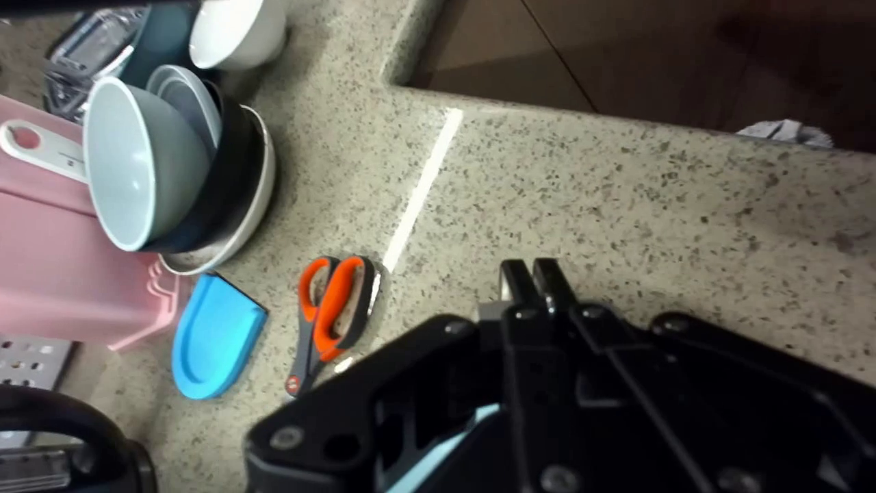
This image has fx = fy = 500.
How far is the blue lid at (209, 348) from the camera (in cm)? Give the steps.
True size ≈ 10.2 cm
Edges: (187, 397), (236, 290)
Size in pixels = sqrt((236 - 187)^2 + (397 - 290)^2) = 118 px
Distance = focal length * true size / size in pixels = 500 * 10.2 / 118 = 43.2 cm
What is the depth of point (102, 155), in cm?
47.3
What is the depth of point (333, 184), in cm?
43.6
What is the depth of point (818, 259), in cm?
22.8
